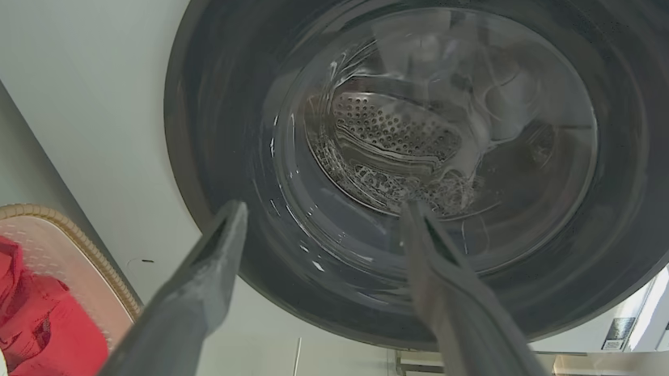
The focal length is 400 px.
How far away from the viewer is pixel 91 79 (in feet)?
1.259

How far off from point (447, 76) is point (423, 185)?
0.399 ft

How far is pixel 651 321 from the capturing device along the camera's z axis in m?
0.465

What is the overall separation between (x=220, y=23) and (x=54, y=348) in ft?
1.197

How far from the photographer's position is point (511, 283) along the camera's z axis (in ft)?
1.387

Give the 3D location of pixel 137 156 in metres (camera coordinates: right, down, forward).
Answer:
(-0.219, -0.035, 0.430)

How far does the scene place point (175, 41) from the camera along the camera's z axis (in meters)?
0.314

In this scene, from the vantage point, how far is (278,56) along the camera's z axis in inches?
12.97

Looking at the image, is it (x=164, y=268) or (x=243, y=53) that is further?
(x=164, y=268)

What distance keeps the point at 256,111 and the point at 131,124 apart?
0.149 meters

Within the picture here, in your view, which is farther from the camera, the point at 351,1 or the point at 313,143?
the point at 313,143

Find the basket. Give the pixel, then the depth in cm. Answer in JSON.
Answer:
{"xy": [68, 248], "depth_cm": 38.3}

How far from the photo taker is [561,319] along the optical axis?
41.4 centimetres

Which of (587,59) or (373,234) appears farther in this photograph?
(373,234)

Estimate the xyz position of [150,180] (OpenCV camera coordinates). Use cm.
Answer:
(-21.4, -0.9, 44.7)

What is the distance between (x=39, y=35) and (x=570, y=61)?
474 mm

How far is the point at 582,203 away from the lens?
0.361 m

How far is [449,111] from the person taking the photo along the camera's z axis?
0.378 metres
